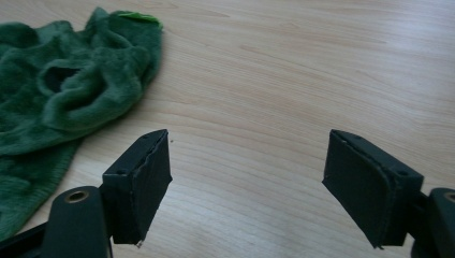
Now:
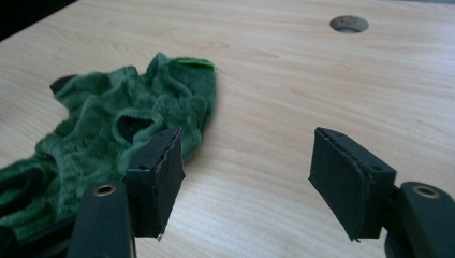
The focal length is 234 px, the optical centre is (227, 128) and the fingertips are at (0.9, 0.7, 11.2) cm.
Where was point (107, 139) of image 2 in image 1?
[32, 93]
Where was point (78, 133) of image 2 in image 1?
out of view
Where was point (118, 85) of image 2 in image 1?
[48, 40]
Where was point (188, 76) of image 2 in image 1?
[129, 29]
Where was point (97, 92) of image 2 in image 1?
[20, 46]
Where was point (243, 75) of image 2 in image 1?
[191, 33]
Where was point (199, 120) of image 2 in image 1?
[138, 68]
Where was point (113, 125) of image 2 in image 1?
[39, 78]
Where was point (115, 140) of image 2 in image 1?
[41, 93]
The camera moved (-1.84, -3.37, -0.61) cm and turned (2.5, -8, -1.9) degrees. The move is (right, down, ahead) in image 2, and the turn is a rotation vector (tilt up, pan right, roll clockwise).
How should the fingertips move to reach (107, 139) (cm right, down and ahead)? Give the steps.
Match in image 1: (32, 93)
Lens distortion: small
Without the rotation = (32, 93) rotated by (-2.5, 8, 1.9) degrees = (84, 101)
Shift in y = 101 - 139 = -38 px
Pixels from centre = 101 - 128 = -27 px
Depth = (focal length · move down - pixels from centre · move ahead) / shift = (234 · (-3.37) - (-27) · (-0.61)) / (-38) = (-788.58 - 16.47) / (-38) = -805.05 / (-38) = 21.2 cm
Right of the camera = (x - centre x) · depth / focal length = (107 - 227) · 21.2 / 234 = -10.9 cm
Down from the camera = (y - centre y) · depth / focal length = (139 - 128) · 21.2 / 234 = 1.0 cm
Offset = (right, down, depth) - fingertips = (-10.9, 1.0, 21.2) - (0.9, 0.7, 11.2) = (-11.8, 0.3, 10.0) cm
Would the fingertips close on that exact spot? no
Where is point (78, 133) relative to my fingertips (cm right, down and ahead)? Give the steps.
Match in image 1: out of view, so can't triangulate
Estimated depth ≈ 21.0 cm
Right of the camera = (x - centre x) · depth / focal length = (78 - 227) · 21.0 / 234 = -13.4 cm
Down from the camera = (y - centre y) · depth / focal length = (133 - 128) · 21.0 / 234 = 0.4 cm
Offset = (right, down, depth) - fingertips = (-13.4, 0.4, 21.0) - (0.9, 0.7, 11.2) = (-14.3, -0.3, 9.8) cm
Would the fingertips close on that exact spot? no
